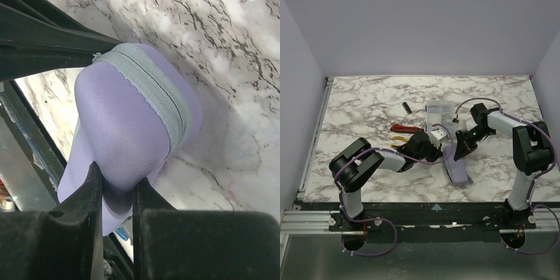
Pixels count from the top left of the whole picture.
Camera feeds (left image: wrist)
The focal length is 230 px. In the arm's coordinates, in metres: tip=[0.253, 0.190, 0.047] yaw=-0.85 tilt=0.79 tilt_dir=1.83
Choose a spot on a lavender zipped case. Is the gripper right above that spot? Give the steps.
Lavender zipped case: pixel (125, 128)
Spot straight below the gripper: (159, 145)
Error right in the image: about 0.021 m (as if seen from straight overhead; perspective puts the point's pixel left of the landing spot)
Error up in the image: about 0.047 m
Image right, in the arm's axes = (cos(yaw), sin(yaw)) = (cos(-0.85), sin(-0.85)) = (0.660, -0.751)
Image up, in the arm's axes = (-sin(yaw), cos(yaw)) = (0.751, 0.660)
Move = error right * image right + error up * image up = 0.021 * (0.660, -0.751) + 0.047 * (0.751, 0.660) = (0.049, 0.015) m
Goal = tip + move = (0.253, 0.190) + (0.049, 0.015) = (0.302, 0.205) m
Distance to move = sqrt(0.049^2 + 0.015^2) = 0.051 m
Lined up (within 0.02 m)? 0.051 >= 0.02, so no
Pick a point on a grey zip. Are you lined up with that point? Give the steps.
Grey zip: pixel (160, 87)
Spot straight below the gripper: (159, 145)
Error right in the image: about 0.024 m
Error up in the image: about 0.060 m
Image right, in the arm's axes = (cos(yaw), sin(yaw)) = (cos(-0.85), sin(-0.85)) = (0.660, -0.751)
Image up, in the arm's axes = (-sin(yaw), cos(yaw)) = (0.751, 0.660)
Move = error right * image right + error up * image up = 0.024 * (0.660, -0.751) + 0.060 * (0.751, 0.660) = (0.061, 0.022) m
Goal = tip + move = (0.253, 0.190) + (0.061, 0.022) = (0.314, 0.212) m
Distance to move = sqrt(0.061^2 + 0.022^2) = 0.065 m
Lined up (within 0.02 m)? 0.065 >= 0.02, so no
